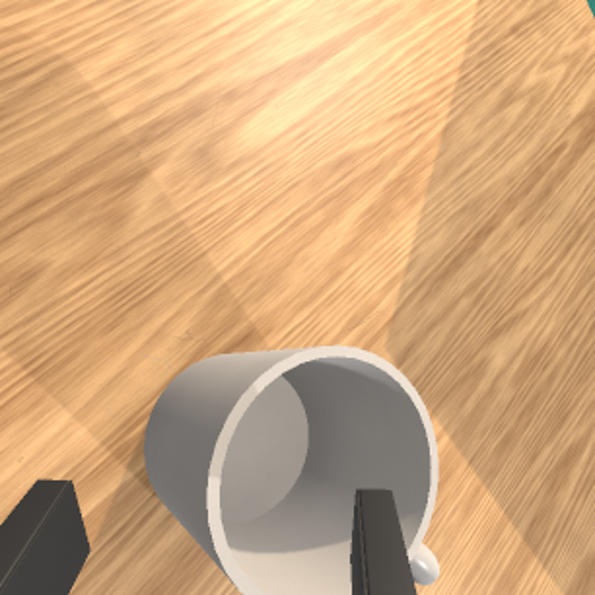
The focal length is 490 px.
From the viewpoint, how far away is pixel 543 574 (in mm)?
270

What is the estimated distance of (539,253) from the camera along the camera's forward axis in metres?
0.302

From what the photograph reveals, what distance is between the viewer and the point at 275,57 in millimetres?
232

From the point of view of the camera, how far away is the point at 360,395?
16.5 centimetres

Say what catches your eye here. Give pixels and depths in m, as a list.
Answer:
- mug (292,469): 0.204 m

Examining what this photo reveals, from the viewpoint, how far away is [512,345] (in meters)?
0.281

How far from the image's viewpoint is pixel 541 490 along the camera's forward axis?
0.911ft
